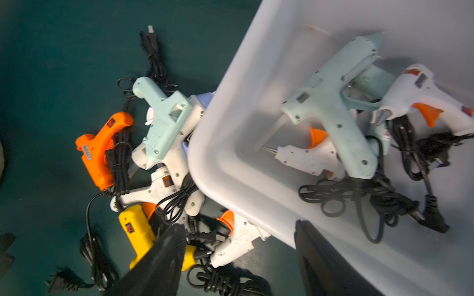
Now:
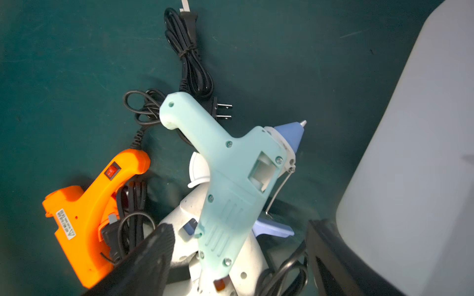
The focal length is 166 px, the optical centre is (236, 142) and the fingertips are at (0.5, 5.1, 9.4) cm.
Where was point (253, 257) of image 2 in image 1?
[182, 165]
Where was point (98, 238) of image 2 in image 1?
[104, 159]
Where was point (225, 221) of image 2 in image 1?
[157, 134]
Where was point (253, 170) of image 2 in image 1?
[172, 111]
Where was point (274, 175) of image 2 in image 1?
[181, 113]
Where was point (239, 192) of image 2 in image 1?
[164, 121]
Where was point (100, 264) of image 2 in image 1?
[104, 172]
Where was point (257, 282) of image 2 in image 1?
[184, 178]
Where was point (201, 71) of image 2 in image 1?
[157, 65]
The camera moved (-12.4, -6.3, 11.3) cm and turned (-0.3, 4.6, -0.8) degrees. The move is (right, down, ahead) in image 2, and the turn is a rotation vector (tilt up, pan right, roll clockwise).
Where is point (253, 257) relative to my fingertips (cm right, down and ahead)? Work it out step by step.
Same point in image 1: (182, 165)
Lens distortion: small
Without the rotation = (182, 165) rotated by (0.3, -4.6, 0.8) degrees = (167, 164)
Shift in y = 164 - 257 = -93 px
Pixels from centre = 164 - 142 = 22 px
Depth = (focal length × move down - pixels from centre × move ahead) / shift = (166 × (-6.3) - 22 × 11.3) / (-93) = (-1045.8 - 248.6) / (-93) = -1294.4 / (-93) = 13.9 cm
Right of the camera ≈ 1.4 cm
Down from the camera ≈ 8.9 cm
From the fingertips = (right, down, depth) - fingertips = (1.4, 8.9, 13.9) - (0.5, 5.1, 9.4) = (0.9, 3.8, 4.5) cm
Between the fingers? no
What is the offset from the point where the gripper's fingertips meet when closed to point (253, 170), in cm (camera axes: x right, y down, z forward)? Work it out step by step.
Same point in image 1: (172, 111)
Lens distortion: small
Without the rotation = (172, 111) rotated by (0.3, -4.6, 0.8) degrees = (157, 108)
Shift in x = 157 - 253 = -96 px
Pixels from centre = 157 - 236 = -79 px
Depth = (focal length × move right - pixels from centre × move ahead) / shift = (166 × (-12.4) - (-79) × 11.3) / (-96) = (-2058.4 - (-892.7)) / (-96) = -1165.7 / (-96) = 12.1 cm
Right of the camera ≈ 1.3 cm
Down from the camera ≈ 1.9 cm
From the fingertips = (right, down, depth) - fingertips = (1.3, 1.9, 12.1) - (0.5, 5.1, 9.4) = (0.8, -3.2, 2.7) cm
Between the fingers? no
